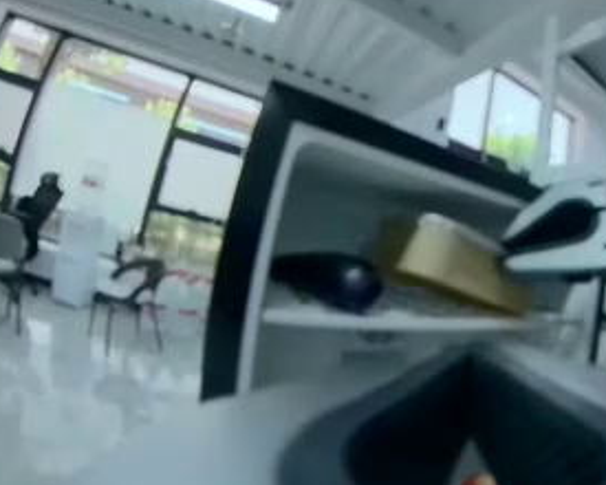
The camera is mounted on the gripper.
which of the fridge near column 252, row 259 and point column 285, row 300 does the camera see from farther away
point column 285, row 300
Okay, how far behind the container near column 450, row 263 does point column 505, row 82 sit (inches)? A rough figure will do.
132 inches
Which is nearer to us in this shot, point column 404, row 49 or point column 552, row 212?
point column 552, row 212
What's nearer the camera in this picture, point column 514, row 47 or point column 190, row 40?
point column 514, row 47
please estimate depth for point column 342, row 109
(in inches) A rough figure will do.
9 inches
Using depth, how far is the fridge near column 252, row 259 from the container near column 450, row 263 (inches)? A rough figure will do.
5 inches
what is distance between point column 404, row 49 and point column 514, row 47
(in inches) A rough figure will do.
45 inches
